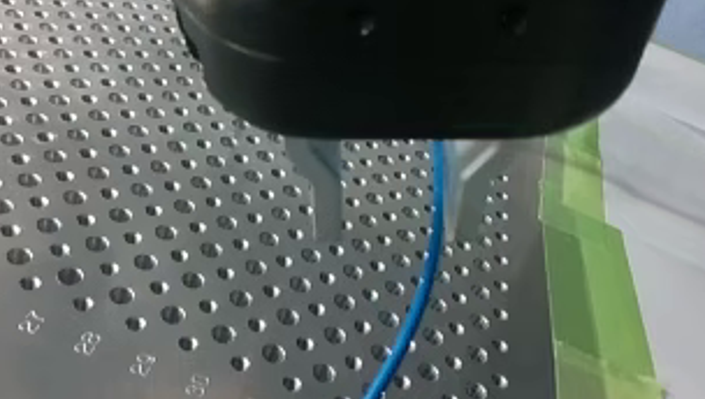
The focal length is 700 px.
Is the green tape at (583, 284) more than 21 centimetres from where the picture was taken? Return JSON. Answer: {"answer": true}
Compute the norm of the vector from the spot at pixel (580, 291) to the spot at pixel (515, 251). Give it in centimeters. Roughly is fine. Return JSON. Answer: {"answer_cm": 4}
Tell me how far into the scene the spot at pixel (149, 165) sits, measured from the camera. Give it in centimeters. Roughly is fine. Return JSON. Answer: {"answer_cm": 32}
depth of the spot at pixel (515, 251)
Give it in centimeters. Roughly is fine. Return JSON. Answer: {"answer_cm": 36}
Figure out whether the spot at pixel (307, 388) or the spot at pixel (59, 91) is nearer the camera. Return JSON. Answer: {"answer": "spot at pixel (307, 388)"}
